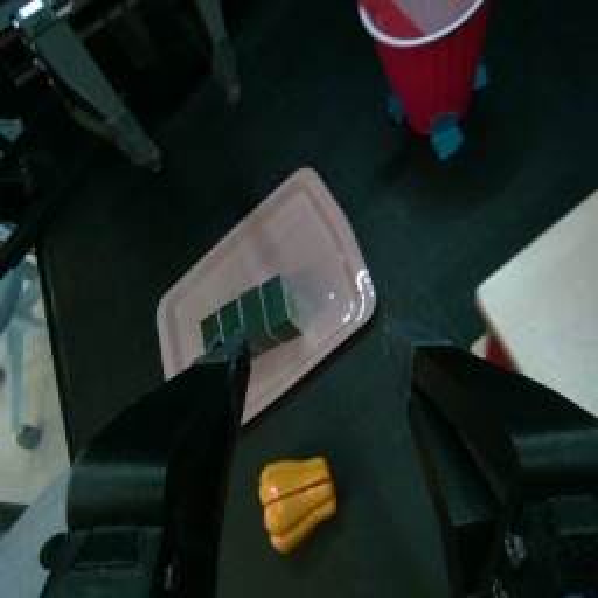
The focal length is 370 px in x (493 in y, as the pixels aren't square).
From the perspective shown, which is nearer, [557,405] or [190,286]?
[557,405]

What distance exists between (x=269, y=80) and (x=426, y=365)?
1.475 ft

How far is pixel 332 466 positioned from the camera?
0.335m

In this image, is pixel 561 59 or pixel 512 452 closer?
pixel 512 452

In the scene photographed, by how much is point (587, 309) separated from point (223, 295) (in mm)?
340

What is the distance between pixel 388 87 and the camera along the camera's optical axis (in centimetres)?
40.6

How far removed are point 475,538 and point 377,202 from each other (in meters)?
0.308

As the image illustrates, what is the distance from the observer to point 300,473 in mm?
311

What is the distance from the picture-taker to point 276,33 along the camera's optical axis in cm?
50.3

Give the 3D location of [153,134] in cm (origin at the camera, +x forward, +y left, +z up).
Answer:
(56.4, 22.5, 19.3)

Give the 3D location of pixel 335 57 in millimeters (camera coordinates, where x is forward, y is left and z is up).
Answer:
(449, -45, 224)

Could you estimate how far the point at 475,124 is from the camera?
35.5 cm

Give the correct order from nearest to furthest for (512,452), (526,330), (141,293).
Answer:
(512,452)
(526,330)
(141,293)

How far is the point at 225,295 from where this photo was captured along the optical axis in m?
0.429

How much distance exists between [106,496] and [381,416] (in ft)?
0.934

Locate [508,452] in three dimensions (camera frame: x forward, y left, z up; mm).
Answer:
(73, -42, -23)

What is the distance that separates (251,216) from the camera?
16.93 inches

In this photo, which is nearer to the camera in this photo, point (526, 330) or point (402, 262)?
point (526, 330)

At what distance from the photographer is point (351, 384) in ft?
1.134

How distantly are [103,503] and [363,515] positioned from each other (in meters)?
0.283

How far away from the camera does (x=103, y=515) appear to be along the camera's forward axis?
7.1 centimetres

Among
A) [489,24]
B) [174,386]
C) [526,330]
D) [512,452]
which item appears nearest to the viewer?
[512,452]

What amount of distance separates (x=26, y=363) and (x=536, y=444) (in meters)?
2.470
